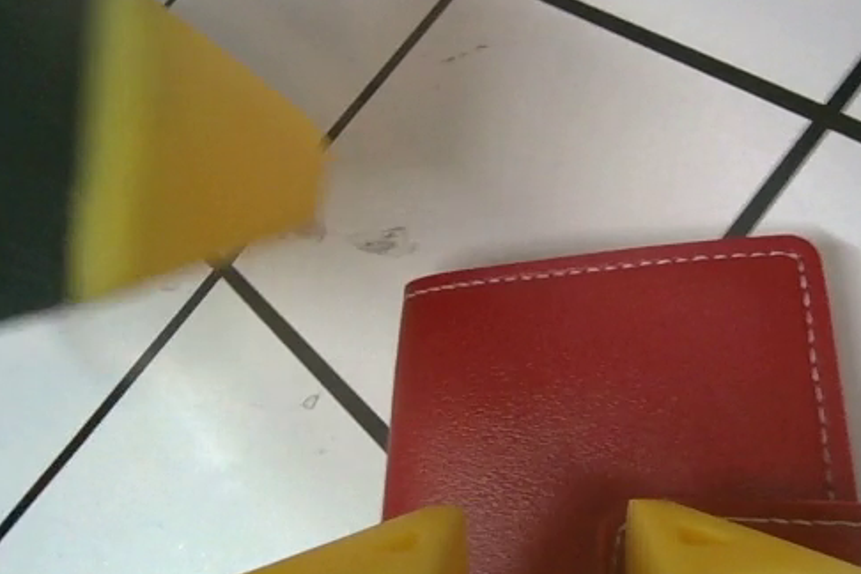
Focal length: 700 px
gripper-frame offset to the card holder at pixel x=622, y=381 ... Right: 0.012 m, up: 0.010 m and forward: 0.023 m
